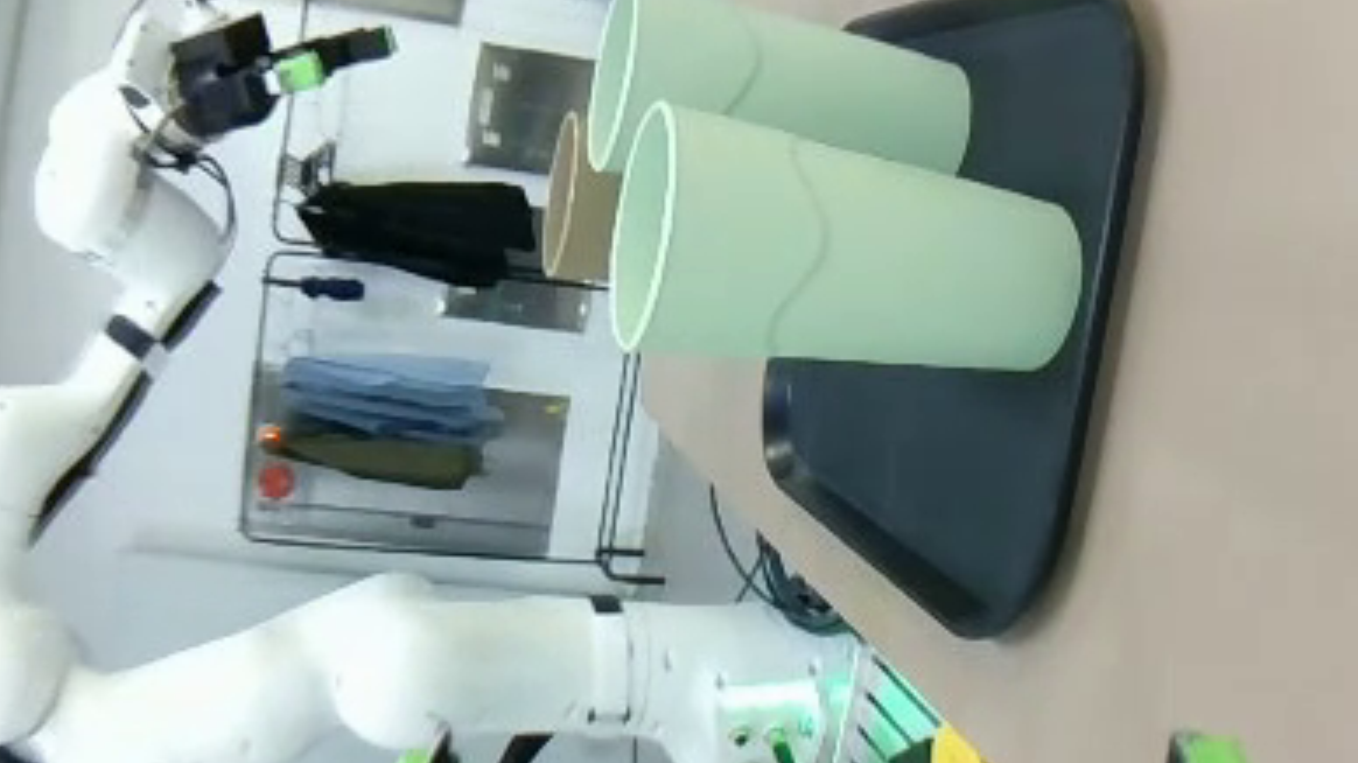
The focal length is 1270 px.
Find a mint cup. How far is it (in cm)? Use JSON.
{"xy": [694, 50], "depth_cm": 49.0}
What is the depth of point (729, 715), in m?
0.963
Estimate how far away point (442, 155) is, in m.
4.087
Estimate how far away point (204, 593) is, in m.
4.150
